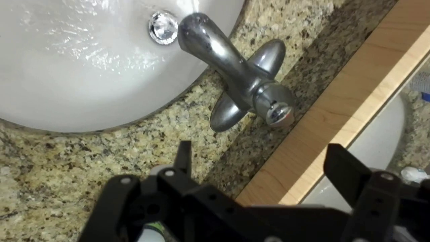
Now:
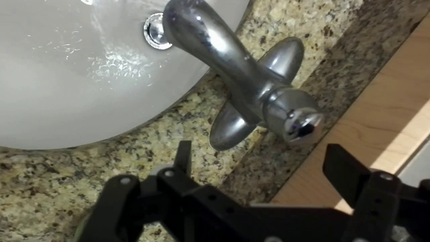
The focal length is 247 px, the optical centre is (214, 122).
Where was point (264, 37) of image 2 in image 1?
[253, 39]
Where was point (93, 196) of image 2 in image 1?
[117, 169]
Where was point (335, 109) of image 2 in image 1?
[308, 99]
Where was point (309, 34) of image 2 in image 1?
[289, 36]
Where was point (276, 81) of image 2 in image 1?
[263, 76]
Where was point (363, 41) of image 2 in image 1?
[332, 43]
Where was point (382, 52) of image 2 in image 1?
[344, 54]
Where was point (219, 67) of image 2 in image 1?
[220, 68]
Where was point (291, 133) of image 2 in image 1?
[272, 119]
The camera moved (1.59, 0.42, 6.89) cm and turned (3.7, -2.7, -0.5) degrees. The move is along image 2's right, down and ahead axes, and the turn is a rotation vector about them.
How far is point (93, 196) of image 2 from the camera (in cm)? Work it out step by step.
In image 1: (117, 169)
Lens distortion: small
Corrected for the turn = (117, 169) rotated by (-3.7, 2.7, 0.5) degrees = (128, 184)
Parallax in x = 128 − 93 = 35 px
Pixels from centre = 128 − 214 = -86 px
Depth = (focal length × move right − pixels from centre × move ahead) ÷ parallax = (247 × 1.59 − (-86) × 6.89) ÷ 35 = (392.73 − (-592.54)) ÷ 35 = 985.27 ÷ 35 = 28.2 cm
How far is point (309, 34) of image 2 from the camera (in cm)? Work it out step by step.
In image 1: (289, 36)
Lens distortion: small
Corrected for the turn = (289, 36) rotated by (-3.7, 2.7, 0.5) degrees = (301, 53)
Parallax in y = 53 − 34 = 19 px
Pixels from centre = 53 − 122 = -69 px
Depth = (focal length × move down − pixels from centre × move ahead) ÷ parallax = (247 × 0.42 − (-69) × 6.89) ÷ 19 = (103.74 − (-475.41)) ÷ 19 = 579.15 ÷ 19 = 30.5 cm
